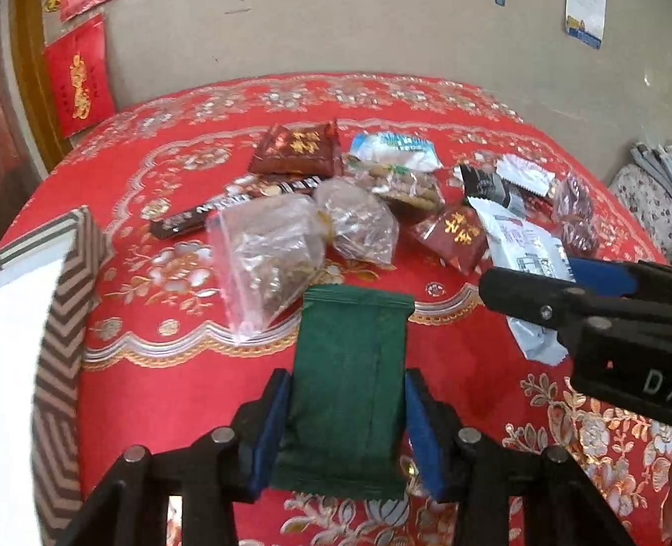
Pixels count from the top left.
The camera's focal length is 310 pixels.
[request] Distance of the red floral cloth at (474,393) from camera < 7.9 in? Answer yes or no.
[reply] Yes
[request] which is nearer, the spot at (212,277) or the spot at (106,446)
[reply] The spot at (106,446)
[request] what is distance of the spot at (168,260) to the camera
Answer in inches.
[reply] 7.1 in
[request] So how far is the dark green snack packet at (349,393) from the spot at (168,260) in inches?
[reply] 5.7 in
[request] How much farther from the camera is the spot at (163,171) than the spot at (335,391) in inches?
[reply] 5.9 in
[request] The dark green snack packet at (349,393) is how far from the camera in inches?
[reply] 4.3 in
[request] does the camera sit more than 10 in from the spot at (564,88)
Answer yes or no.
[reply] Yes
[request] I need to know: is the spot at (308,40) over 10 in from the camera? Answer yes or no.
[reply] Yes
